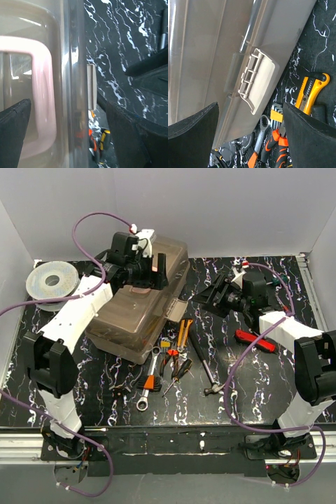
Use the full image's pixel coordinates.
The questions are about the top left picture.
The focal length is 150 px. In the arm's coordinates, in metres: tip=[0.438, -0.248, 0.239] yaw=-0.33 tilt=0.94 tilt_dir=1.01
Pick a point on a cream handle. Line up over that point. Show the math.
Cream handle: at (43, 88)
Going straight down, the gripper lands at: (40, 95)
Gap right in the picture ≈ -0.023 m
Gap up in the picture ≈ 0.015 m
Picture right, in the arm's axes = (cos(yaw), sin(yaw)) = (cos(-0.33), sin(-0.33)) = (0.946, -0.324)
Picture up, in the arm's axes = (-sin(yaw), cos(yaw)) = (0.324, 0.946)
Move = gap right * picture right + gap up * picture up = -0.023 * (0.946, -0.324) + 0.015 * (0.324, 0.946) = (-0.017, 0.022) m
New position = tip + move = (0.438, -0.248) + (-0.017, 0.022) = (0.421, -0.226) m
Length of the move = sqrt((-0.017)^2 + 0.022^2) = 0.028 m
Lined up already (within 0.02 m)? 0.028 >= 0.02, so no
